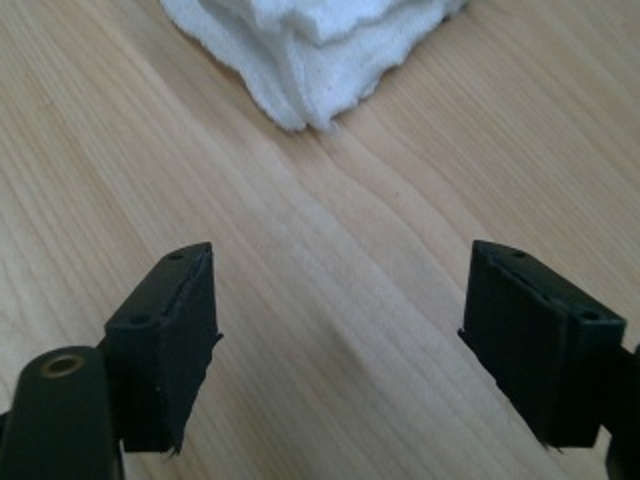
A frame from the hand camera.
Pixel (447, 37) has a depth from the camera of 19.2 cm.
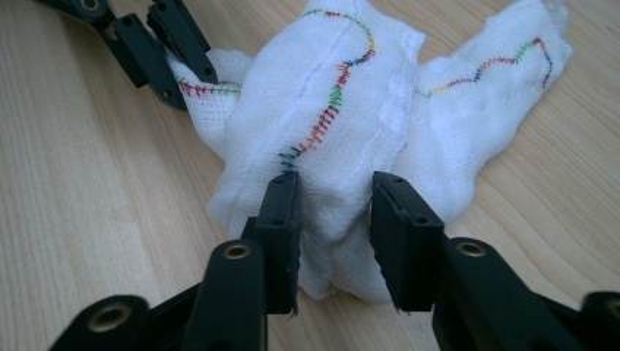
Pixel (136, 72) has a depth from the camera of 12.8 cm.
